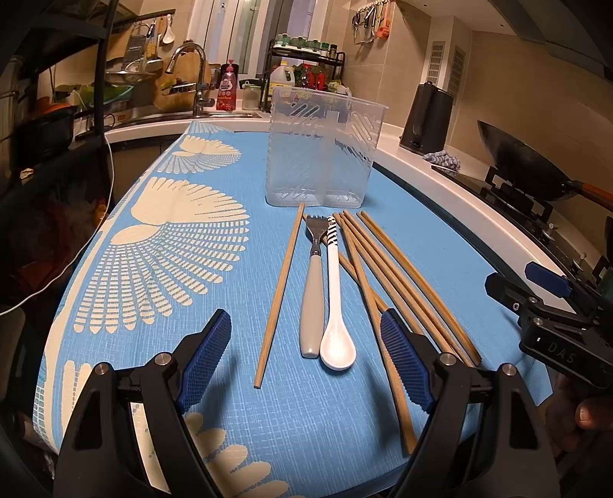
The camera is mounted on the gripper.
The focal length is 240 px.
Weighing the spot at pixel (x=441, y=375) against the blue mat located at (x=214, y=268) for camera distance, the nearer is the spot at pixel (x=441, y=375).
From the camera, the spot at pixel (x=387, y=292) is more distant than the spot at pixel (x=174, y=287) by 3.3 cm.
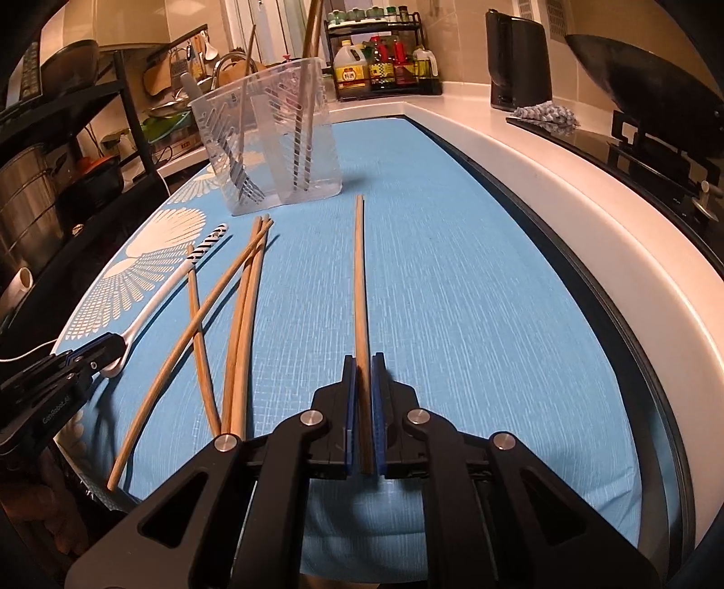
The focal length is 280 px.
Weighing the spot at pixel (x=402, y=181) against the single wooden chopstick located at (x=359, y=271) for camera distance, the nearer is the single wooden chopstick located at (x=359, y=271).
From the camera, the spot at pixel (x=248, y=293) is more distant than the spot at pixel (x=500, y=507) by 13.1 cm.
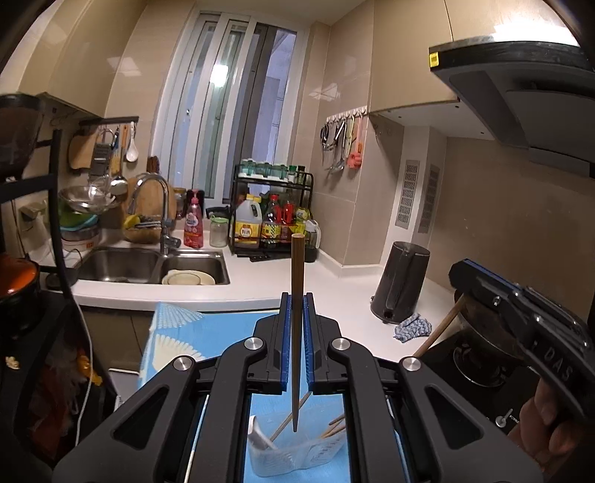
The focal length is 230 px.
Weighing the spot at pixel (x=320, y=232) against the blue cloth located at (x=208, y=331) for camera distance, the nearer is the blue cloth located at (x=208, y=331).
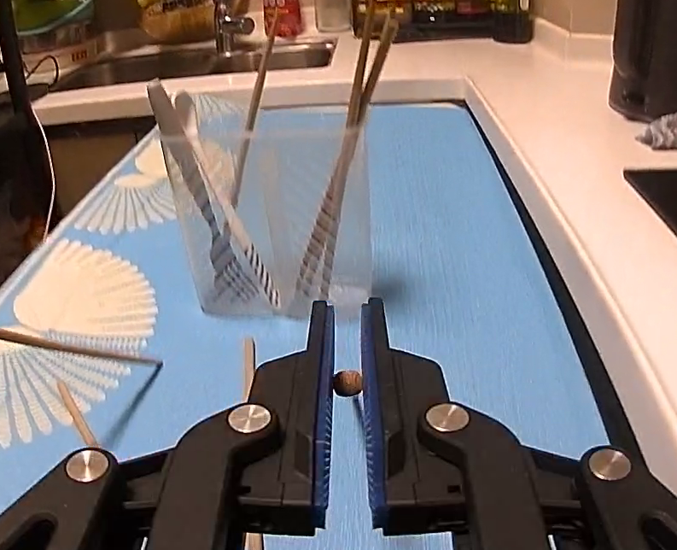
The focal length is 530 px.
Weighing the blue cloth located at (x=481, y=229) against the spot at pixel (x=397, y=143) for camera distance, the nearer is the blue cloth located at (x=481, y=229).
